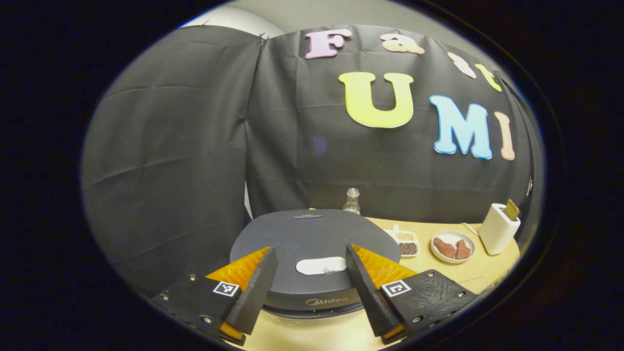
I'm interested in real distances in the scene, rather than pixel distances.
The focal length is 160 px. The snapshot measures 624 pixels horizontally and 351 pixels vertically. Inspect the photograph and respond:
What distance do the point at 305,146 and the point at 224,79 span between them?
66.8 centimetres

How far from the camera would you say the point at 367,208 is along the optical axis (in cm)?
71.0

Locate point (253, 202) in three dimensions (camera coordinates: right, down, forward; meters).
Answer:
(-0.380, 0.182, 0.949)

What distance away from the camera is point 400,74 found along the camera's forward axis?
0.48 meters

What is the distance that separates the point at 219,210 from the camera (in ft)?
2.32

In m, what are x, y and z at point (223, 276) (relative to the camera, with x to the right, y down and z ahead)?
(-0.067, 0.084, 0.080)

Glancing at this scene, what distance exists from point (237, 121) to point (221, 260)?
92.8cm

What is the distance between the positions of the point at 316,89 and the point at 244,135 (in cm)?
48.9

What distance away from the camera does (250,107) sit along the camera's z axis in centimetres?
79.0

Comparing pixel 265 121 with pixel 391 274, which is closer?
pixel 391 274

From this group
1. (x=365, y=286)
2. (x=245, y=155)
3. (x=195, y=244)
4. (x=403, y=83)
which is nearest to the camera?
(x=365, y=286)

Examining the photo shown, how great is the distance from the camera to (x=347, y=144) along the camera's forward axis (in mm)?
661

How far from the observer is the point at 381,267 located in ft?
0.32

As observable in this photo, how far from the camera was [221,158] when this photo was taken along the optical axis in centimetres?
70.4

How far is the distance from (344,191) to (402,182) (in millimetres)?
280

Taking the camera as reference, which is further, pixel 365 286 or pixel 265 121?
pixel 265 121

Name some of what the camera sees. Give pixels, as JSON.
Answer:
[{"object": "rice cooker", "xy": [312, 234]}, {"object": "white oval button", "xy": [321, 265]}]

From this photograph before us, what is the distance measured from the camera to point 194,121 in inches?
21.15
